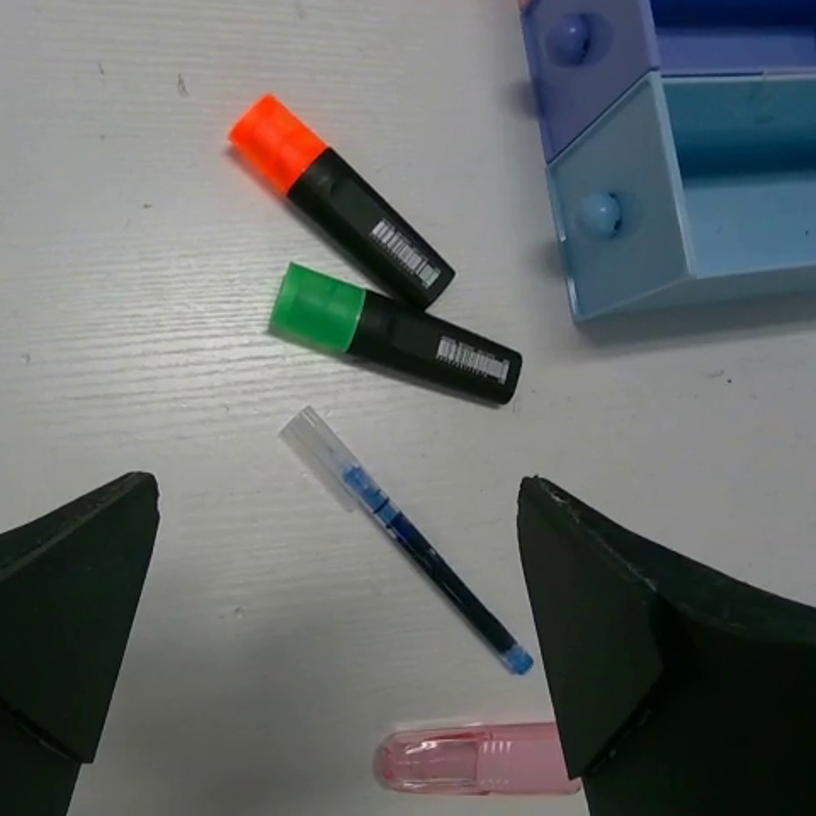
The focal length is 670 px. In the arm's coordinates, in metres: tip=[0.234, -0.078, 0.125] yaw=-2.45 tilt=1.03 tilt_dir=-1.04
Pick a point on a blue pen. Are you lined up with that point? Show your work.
Blue pen: pixel (308, 434)
Where the gripper would land if lowered straight down: (269, 493)
Offset right in the picture ≈ 0.016 m
Offset up in the picture ≈ 0.023 m
Picture right, in the arm's axes = (cos(yaw), sin(yaw)) = (cos(-2.45), sin(-2.45)) = (-0.770, -0.638)
Picture up, in the arm's axes = (-sin(yaw), cos(yaw)) = (0.638, -0.770)
Move = offset right × picture right + offset up × picture up = 0.016 × (-0.770, -0.638) + 0.023 × (0.638, -0.770) = (0.002, -0.028) m
New position = tip + move = (0.234, -0.078) + (0.002, -0.028) = (0.236, -0.106) m
Length of the move = √(0.002² + (-0.028)²) = 0.028 m
Lined up (within 0.02 m)? 0.028 ≥ 0.02, so no
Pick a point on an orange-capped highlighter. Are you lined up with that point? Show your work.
Orange-capped highlighter: pixel (289, 153)
Where the gripper would land if lowered straight down: (269, 493)
Offset right in the picture ≈ 0.003 m
Offset up in the picture ≈ 0.132 m
Picture right, in the arm's axes = (cos(yaw), sin(yaw)) = (cos(-2.45), sin(-2.45)) = (-0.770, -0.638)
Picture up, in the arm's axes = (-sin(yaw), cos(yaw)) = (0.638, -0.770)
Move = offset right × picture right + offset up × picture up = 0.003 × (-0.770, -0.638) + 0.132 × (0.638, -0.770) = (0.082, -0.104) m
New position = tip + move = (0.234, -0.078) + (0.082, -0.104) = (0.316, -0.182) m
Length of the move = √(0.082² + (-0.104)²) = 0.132 m
Lined up (within 0.02 m)? 0.132 ≥ 0.02, so no
